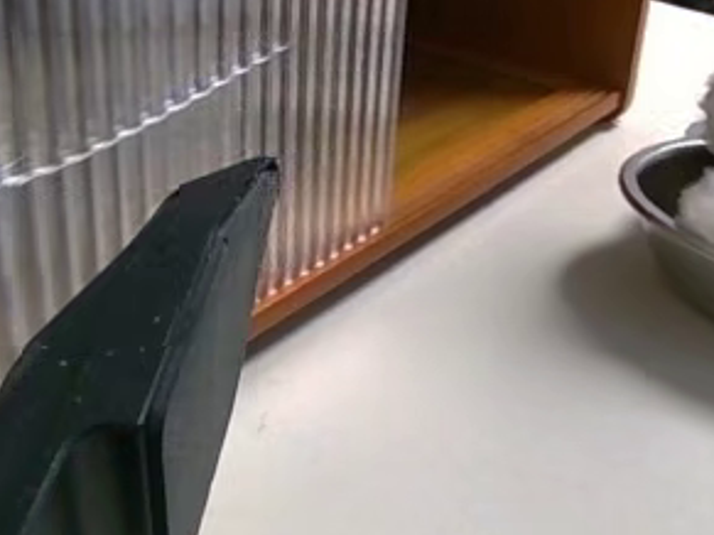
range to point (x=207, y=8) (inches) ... 10
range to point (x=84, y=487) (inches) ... 3
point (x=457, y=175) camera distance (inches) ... 16
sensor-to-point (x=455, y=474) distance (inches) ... 11
